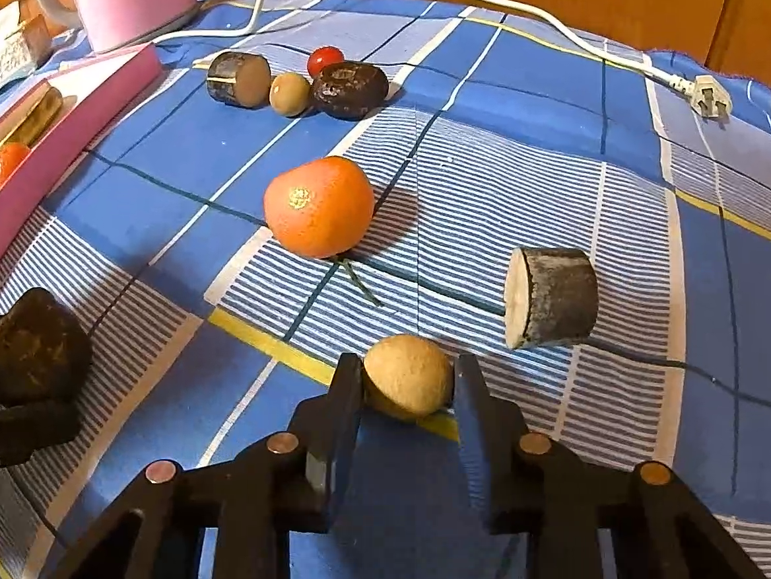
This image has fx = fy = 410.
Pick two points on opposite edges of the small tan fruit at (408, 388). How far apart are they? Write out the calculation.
True size ≈ 2.5 cm
Edge pixels: (408, 334), (408, 421)
Size in the image = 421 - 334 = 87 px
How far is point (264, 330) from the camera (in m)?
0.136
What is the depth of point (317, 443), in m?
0.078
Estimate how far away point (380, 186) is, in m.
0.184
